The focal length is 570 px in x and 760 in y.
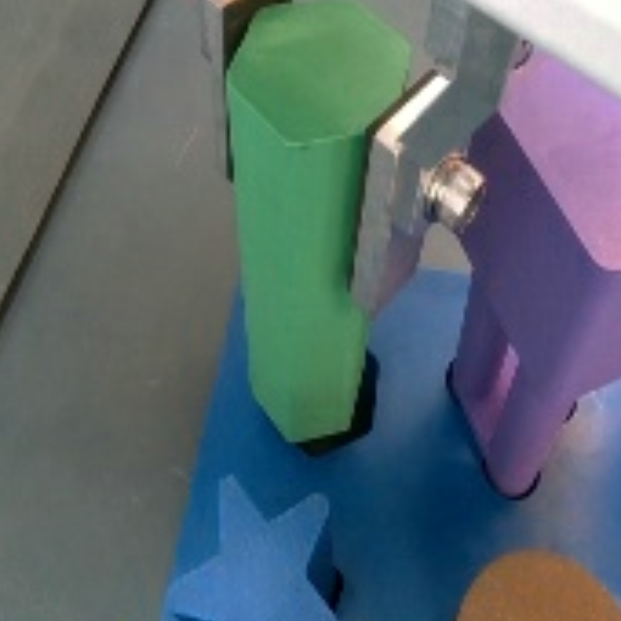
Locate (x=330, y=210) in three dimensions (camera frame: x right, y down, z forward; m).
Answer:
(0.004, -0.017, 0.134)

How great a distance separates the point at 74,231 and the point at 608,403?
27.7 cm

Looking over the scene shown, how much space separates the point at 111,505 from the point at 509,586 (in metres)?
0.182

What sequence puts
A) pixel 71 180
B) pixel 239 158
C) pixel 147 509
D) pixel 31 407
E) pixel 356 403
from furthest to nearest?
pixel 71 180
pixel 31 407
pixel 147 509
pixel 356 403
pixel 239 158

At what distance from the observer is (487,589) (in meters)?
0.133

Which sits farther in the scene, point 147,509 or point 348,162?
point 147,509

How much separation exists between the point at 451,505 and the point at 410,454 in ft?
0.061

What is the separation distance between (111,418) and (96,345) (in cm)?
3.5

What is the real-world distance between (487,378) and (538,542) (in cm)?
4.2

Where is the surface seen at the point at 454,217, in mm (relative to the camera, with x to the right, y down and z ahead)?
(30, -15, 122)

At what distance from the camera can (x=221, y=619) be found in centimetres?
13.4

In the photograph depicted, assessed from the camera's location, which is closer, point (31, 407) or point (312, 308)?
point (312, 308)

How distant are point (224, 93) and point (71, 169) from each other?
243 mm

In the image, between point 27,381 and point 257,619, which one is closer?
point 257,619

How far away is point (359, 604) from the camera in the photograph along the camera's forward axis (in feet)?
0.593

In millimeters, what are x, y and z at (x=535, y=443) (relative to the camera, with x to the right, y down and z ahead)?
(65, 29, 168)

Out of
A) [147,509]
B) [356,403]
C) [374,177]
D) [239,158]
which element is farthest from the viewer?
[147,509]

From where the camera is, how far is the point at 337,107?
0.413 feet

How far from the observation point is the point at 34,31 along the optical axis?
34.2 centimetres

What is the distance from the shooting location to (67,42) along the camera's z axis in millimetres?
358

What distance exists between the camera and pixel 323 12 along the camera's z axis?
142 mm

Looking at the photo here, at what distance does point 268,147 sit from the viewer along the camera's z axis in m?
0.127

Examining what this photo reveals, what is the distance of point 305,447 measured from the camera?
20.4cm
